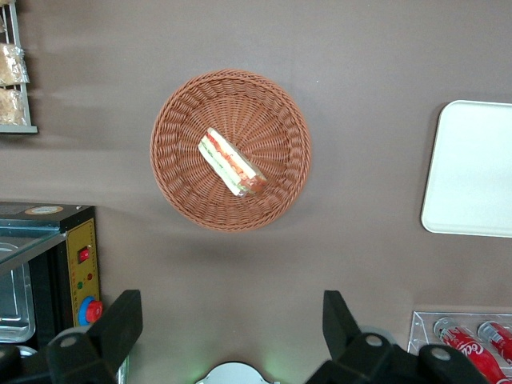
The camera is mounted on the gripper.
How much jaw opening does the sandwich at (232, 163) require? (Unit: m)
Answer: About 0.054 m
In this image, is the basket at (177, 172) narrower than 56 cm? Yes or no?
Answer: Yes
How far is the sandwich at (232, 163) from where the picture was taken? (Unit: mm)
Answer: About 523 mm
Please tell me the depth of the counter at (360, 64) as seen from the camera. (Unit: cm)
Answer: About 58.2 cm
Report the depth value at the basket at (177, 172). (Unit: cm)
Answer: About 60.6 cm
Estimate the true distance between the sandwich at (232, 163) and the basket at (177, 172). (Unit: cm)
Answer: About 14.2 cm
